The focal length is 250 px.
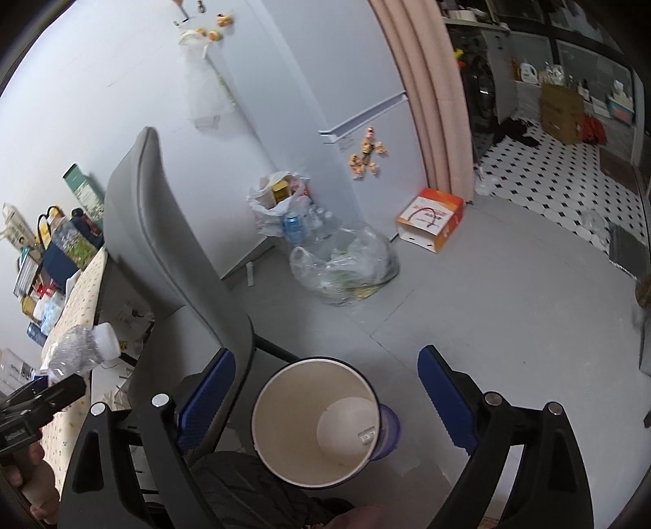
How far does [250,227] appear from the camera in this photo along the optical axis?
1.260m

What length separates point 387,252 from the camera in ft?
2.693

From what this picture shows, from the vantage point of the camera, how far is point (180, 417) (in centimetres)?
6.3

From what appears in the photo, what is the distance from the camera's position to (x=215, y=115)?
83.8 cm

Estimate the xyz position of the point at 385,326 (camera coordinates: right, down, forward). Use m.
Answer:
(0.214, 0.171, 0.866)

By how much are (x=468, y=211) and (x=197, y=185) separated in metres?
1.279

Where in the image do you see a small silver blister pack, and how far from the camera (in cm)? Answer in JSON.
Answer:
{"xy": [366, 434], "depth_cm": 50.1}

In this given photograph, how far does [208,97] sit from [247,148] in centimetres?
33.4

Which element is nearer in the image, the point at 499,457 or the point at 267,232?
the point at 499,457

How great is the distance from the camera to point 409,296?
0.898 m

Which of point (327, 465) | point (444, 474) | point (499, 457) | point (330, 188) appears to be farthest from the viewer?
point (330, 188)

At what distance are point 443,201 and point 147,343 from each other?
1269 mm

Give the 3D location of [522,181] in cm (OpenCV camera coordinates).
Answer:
(109.1, -54.2, 98.8)

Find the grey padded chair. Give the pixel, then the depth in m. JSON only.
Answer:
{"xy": [171, 252], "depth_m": 0.343}

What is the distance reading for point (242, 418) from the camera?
32.41 inches

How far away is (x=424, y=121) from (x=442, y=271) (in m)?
0.620

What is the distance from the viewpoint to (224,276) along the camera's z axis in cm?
131.3

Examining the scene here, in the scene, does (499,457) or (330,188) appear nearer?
(499,457)

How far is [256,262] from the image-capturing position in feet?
4.525
